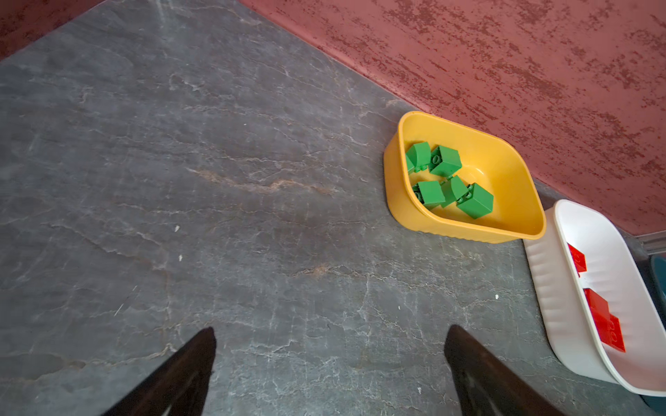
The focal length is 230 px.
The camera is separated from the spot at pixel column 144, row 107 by 27.8 centimetres.
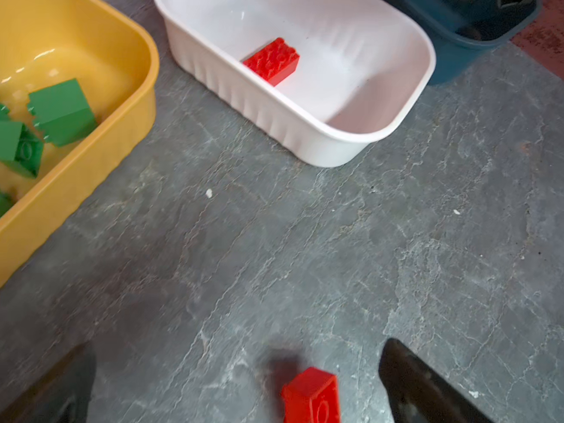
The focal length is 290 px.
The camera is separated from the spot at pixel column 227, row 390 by 20.3 centimetres.
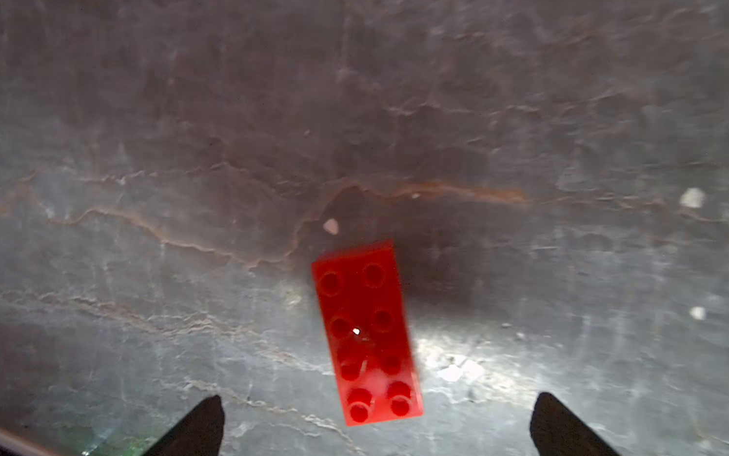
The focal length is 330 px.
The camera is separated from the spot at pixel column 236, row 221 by 14.8 centimetres.
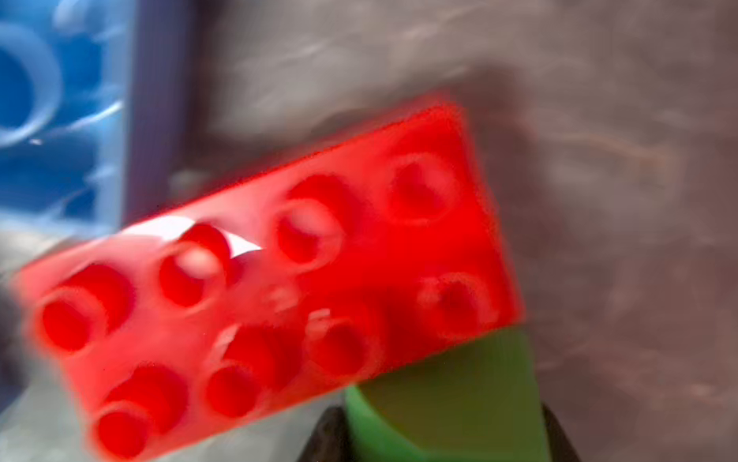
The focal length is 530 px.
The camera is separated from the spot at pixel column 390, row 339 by 7.9 centimetres.
